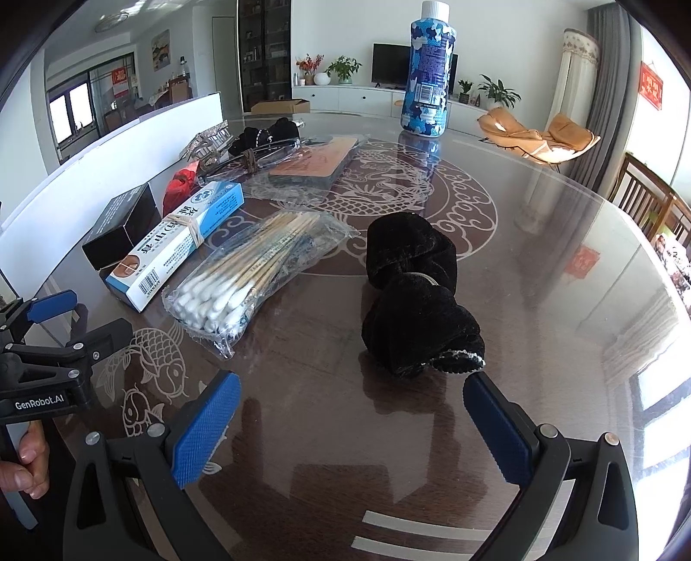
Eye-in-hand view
The offset in depth of the surface at column 374, row 171 relative to the surface at column 311, row 278 is 4.6 in.
The offset in depth of the table at column 540, row 268 relative to the surface at column 479, row 464 is 3.7 in.
The offset in depth of the surface at column 481, row 157 relative to the surface at column 400, row 435 is 10.6 in.
